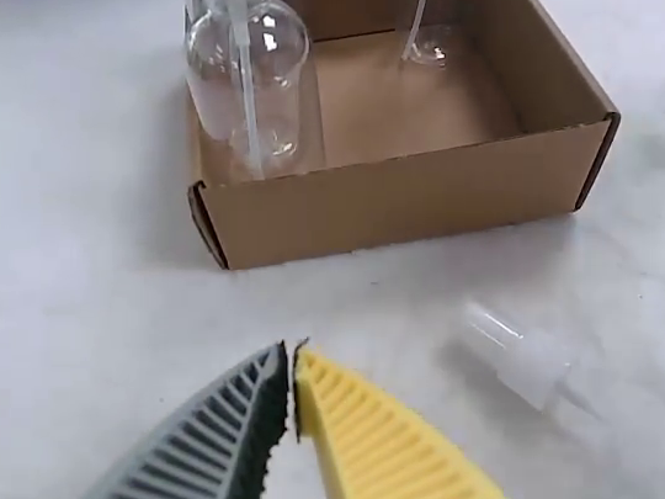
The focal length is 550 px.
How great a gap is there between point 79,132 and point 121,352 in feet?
0.507

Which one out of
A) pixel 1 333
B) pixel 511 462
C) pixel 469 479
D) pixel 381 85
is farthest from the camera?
pixel 381 85

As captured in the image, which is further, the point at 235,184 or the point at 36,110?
the point at 36,110

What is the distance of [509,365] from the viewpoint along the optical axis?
201 mm

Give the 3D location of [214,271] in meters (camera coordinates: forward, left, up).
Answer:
(0.252, 0.054, -0.010)

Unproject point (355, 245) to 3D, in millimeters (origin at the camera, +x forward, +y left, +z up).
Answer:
(245, -10, 2)

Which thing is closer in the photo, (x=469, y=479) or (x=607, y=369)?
(x=469, y=479)

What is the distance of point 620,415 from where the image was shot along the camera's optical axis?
0.188 m

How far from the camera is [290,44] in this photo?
0.608ft

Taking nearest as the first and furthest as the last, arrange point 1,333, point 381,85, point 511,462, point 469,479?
point 469,479 < point 511,462 < point 1,333 < point 381,85

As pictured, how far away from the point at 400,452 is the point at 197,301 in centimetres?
16.2

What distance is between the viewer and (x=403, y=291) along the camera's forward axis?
0.752ft

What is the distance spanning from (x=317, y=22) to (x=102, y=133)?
146 millimetres

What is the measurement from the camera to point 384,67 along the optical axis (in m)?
0.338

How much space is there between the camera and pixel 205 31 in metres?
0.178

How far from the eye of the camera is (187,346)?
23.1cm

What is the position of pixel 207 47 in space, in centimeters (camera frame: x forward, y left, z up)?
(18.1, 4.1, 6.6)

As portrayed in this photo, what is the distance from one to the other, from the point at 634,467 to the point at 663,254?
9.0 centimetres

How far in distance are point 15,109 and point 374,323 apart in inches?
10.70

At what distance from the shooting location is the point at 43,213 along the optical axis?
286 mm

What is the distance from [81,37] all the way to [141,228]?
19.4cm

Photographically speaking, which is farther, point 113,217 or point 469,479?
point 113,217

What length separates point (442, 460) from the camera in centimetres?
9.7
